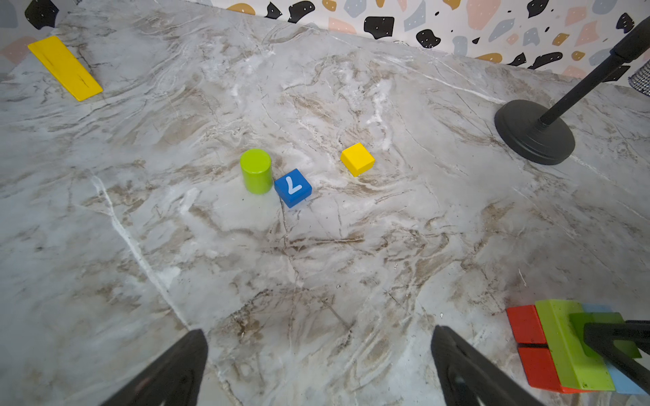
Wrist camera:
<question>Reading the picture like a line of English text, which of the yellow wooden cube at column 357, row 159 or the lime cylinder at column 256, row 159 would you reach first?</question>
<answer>The lime cylinder</answer>
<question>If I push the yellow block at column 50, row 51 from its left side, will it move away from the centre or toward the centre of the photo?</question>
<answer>Toward the centre</answer>
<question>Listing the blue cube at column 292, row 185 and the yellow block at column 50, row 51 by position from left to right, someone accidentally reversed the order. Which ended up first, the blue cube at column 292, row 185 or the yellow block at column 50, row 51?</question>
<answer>The blue cube</answer>
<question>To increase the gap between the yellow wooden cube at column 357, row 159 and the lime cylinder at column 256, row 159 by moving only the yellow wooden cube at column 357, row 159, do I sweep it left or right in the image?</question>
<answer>Right</answer>
